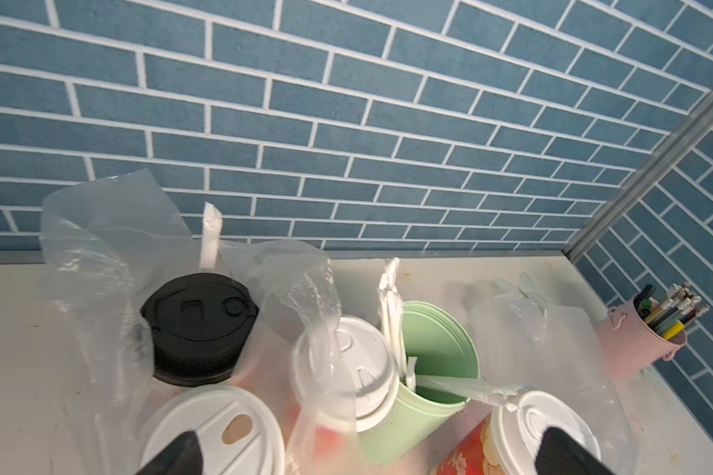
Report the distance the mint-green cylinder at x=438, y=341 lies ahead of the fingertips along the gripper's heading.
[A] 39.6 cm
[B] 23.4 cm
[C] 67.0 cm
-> [B] 23.4 cm
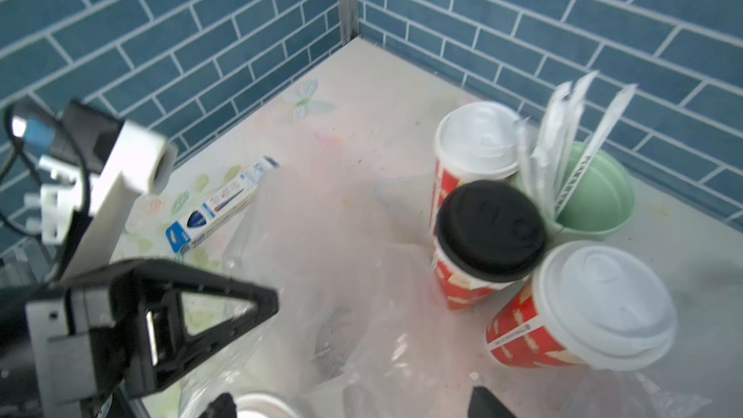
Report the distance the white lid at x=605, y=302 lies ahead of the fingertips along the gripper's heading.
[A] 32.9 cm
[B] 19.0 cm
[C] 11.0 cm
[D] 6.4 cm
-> [C] 11.0 cm
